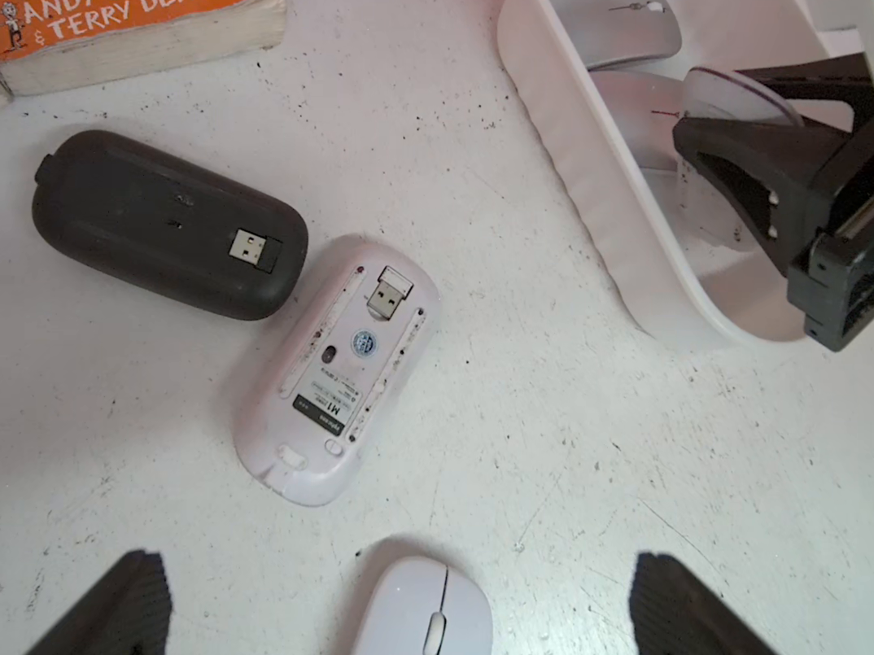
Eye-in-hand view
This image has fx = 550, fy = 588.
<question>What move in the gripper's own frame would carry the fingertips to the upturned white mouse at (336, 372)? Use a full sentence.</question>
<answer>Move 3.4 centimeters to the left, 5.1 centimeters down and 12.8 centimeters forward.</answer>
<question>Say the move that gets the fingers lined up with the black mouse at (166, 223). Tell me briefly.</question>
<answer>Shift 10.6 centimeters to the left and 0.2 centimeters up.</answer>
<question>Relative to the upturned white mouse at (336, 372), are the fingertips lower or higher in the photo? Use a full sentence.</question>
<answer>The fingertips are lower in the photo.</answer>
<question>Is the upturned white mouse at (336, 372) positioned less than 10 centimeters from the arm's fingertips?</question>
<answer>no</answer>
